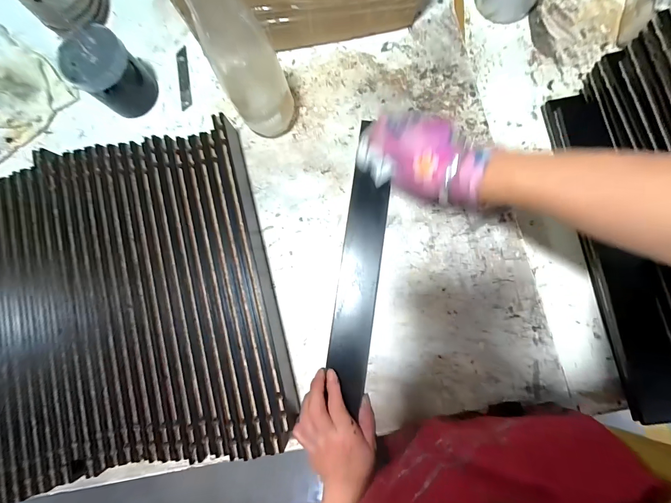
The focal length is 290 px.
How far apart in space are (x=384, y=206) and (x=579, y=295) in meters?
0.284

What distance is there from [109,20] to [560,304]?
0.795m

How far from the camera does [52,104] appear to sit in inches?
17.42

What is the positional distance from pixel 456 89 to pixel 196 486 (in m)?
1.763

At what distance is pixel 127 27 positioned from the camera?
1.501 ft

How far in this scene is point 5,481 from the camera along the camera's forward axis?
34.2 centimetres

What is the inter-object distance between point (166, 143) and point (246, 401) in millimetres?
340

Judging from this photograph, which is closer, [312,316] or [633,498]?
[633,498]

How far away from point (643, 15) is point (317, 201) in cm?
48.8

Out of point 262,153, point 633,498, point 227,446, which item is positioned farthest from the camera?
point 262,153

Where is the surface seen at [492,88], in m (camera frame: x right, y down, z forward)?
(0.232, -0.241, 0.426)

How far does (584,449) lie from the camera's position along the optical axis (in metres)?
0.170

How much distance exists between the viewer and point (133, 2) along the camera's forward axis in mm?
459

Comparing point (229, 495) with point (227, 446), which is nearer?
point (227, 446)

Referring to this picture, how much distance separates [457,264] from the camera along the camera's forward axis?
37.8cm

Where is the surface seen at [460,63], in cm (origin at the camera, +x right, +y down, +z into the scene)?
(18.1, -27.1, 41.4)

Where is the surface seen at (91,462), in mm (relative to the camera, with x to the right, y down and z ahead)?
(-286, 247, 338)

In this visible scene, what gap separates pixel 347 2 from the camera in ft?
1.228

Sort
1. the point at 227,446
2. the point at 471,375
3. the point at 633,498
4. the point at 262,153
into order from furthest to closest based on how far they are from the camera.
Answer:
the point at 262,153, the point at 471,375, the point at 227,446, the point at 633,498

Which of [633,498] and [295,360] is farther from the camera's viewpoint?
[295,360]

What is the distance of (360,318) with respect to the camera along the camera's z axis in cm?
36.8

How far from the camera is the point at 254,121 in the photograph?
37.4cm

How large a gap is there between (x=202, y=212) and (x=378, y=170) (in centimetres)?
22.5
